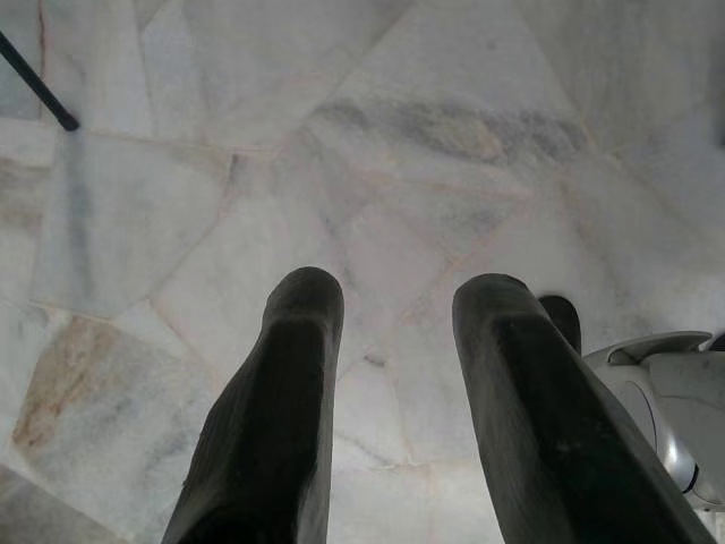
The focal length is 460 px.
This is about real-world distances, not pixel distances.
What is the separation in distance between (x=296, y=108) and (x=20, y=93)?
523mm

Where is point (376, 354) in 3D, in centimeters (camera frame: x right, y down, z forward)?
(1.7, 12.0, 66.8)

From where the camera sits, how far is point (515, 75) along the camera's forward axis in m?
0.64

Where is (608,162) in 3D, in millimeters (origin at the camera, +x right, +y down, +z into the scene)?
(324, -143, 614)

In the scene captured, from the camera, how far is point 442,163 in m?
0.66

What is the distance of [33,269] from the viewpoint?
31.37 inches

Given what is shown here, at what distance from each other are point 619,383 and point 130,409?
71.9cm

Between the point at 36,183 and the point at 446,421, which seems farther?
the point at 36,183

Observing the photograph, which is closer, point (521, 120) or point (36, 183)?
point (521, 120)

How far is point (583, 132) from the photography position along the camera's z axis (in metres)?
0.62

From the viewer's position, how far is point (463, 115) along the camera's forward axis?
0.65 meters

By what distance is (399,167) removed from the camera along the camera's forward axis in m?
0.67

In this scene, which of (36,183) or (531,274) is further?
(36,183)

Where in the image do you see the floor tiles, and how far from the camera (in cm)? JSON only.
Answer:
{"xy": [374, 124], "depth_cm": 67.6}

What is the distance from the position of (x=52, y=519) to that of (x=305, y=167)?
717mm

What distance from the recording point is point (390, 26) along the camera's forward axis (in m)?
0.68

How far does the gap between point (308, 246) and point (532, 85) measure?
1.268ft

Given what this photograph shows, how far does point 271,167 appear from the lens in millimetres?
707
